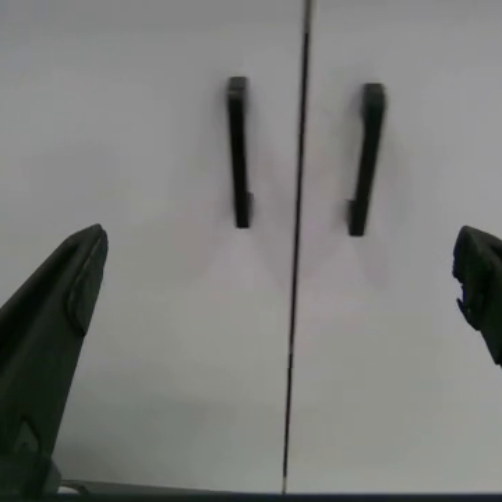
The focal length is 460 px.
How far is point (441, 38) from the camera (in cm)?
27.3
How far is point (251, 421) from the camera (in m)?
0.571
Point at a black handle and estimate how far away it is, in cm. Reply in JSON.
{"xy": [373, 89], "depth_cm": 28.0}
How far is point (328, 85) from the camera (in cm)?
29.8
